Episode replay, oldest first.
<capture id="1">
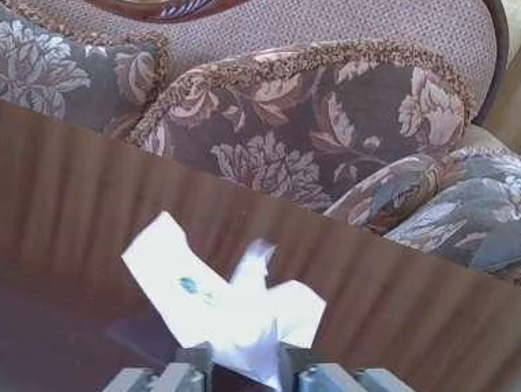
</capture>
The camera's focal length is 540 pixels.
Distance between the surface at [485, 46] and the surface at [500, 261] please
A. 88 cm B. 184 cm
A.
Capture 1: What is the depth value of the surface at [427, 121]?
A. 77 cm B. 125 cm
B.
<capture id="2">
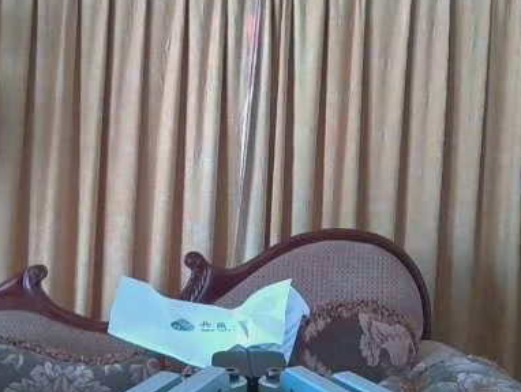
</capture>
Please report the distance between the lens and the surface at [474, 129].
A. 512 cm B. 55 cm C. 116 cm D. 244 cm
D.
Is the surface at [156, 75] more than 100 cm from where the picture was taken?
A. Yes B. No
A.
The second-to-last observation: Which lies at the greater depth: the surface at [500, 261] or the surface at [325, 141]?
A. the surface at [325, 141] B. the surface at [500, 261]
A.
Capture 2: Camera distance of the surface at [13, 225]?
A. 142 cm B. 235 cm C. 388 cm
B.
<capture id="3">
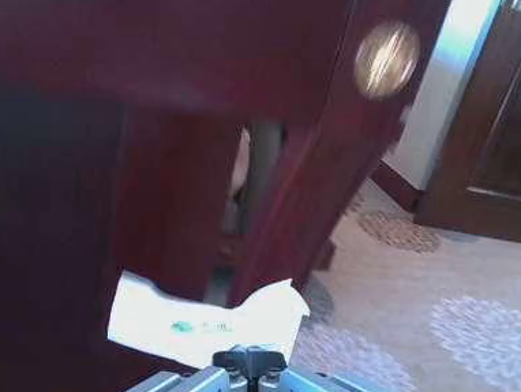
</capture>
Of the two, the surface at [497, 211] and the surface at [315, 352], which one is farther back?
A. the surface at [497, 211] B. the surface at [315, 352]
A.
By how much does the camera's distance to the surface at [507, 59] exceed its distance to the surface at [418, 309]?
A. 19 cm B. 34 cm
B.
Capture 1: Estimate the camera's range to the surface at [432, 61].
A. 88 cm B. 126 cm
B.
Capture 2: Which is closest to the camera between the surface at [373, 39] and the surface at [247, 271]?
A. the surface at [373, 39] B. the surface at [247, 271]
B.
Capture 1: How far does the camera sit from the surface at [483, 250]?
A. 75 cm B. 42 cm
A.
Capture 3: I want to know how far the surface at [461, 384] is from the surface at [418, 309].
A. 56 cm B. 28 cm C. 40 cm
B.
